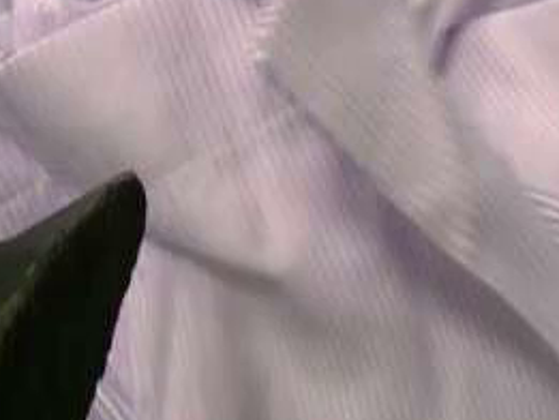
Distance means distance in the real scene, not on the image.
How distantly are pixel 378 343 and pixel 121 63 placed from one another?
0.079m

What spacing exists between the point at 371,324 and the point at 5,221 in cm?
9.4

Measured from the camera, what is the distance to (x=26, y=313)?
91mm

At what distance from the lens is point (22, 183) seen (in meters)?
0.182

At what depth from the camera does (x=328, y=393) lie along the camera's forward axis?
17.2 cm

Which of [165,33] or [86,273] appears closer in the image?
[86,273]

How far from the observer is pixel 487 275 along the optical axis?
0.512 feet

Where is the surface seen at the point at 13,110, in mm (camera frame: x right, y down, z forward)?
(-59, -17, 166)

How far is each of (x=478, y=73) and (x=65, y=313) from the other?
0.127 metres

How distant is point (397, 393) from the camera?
0.554ft

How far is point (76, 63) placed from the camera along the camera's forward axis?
0.164m

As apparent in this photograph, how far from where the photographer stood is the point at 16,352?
0.089 m

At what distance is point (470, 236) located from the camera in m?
0.155

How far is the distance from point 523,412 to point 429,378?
2.6 cm

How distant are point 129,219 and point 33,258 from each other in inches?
0.97

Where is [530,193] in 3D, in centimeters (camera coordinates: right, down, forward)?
(6.5, -0.3, 17.3)

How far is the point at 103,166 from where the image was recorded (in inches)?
6.61

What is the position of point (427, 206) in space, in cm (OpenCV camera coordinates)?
(3.3, -0.1, 15.1)

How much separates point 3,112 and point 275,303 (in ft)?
0.234

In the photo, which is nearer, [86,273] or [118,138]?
[86,273]
